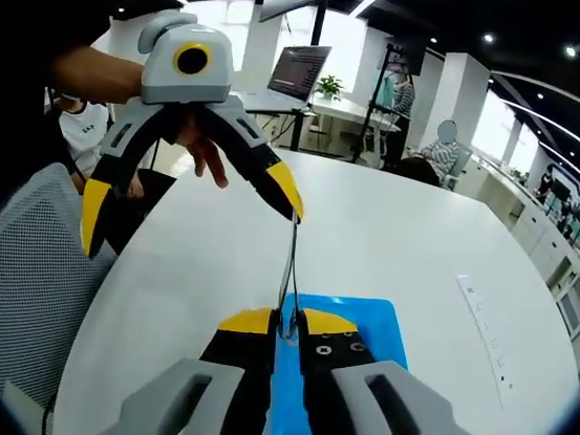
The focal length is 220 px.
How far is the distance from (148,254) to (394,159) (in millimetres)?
2397

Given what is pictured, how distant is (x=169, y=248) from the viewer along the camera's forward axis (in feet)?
0.911

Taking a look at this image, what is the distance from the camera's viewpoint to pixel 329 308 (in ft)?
0.702

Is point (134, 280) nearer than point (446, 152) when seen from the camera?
Yes

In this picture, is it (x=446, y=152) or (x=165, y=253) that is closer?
(x=165, y=253)

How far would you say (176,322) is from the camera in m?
0.200

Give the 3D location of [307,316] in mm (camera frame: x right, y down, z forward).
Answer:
(9, 49, 103)

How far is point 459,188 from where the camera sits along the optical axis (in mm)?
2420

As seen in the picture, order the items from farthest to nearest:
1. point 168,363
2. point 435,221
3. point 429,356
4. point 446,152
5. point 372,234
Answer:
point 446,152
point 435,221
point 372,234
point 429,356
point 168,363

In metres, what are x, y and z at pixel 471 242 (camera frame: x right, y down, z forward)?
(0.488, 0.073, 0.447)

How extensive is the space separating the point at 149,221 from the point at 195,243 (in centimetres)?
9.7

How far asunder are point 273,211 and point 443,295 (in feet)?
1.117

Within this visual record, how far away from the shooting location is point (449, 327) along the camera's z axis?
0.796 feet

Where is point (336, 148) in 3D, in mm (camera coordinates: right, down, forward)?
(603, -901, 2750)

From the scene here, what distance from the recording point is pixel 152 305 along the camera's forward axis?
0.674ft

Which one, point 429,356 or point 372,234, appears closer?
point 429,356

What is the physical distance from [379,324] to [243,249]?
0.205m

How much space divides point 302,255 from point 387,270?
0.464ft

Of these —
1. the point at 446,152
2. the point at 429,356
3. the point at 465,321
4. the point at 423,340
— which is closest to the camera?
the point at 429,356

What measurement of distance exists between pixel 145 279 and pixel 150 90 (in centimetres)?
21.8

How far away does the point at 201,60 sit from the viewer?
124 mm

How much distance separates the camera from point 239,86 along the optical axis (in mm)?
3520

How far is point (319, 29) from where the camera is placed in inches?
24.66
